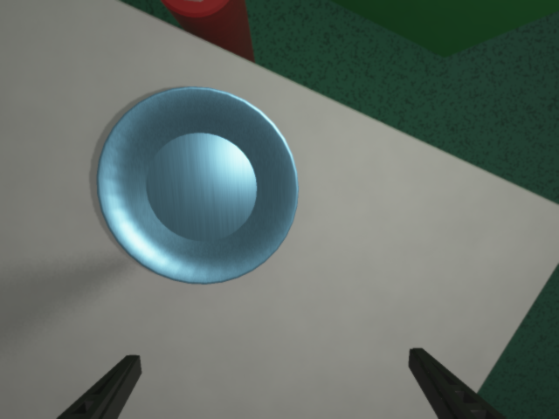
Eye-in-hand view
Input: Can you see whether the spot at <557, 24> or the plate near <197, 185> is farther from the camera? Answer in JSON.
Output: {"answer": "spot at <557, 24>"}
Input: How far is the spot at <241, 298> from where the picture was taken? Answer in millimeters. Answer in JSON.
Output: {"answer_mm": 436}
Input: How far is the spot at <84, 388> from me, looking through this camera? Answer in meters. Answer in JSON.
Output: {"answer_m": 0.455}
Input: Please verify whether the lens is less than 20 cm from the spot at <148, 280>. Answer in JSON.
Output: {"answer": false}
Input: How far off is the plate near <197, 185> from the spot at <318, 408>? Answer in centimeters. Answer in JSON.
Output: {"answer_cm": 34.4}
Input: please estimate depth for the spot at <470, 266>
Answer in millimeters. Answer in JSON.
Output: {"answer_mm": 438}
